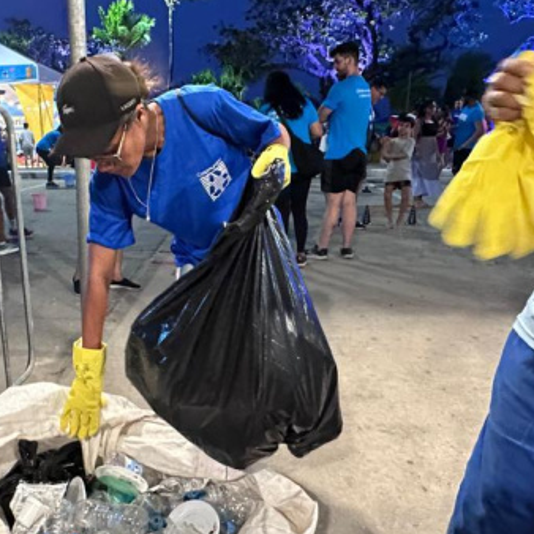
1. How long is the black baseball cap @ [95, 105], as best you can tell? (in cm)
22.9
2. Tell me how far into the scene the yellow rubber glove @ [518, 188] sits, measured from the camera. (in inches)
43.4
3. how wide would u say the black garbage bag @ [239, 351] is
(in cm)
48.3
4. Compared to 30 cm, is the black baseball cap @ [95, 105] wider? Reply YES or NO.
NO
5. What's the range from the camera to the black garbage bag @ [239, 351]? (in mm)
1545
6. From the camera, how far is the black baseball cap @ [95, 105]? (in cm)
149.5
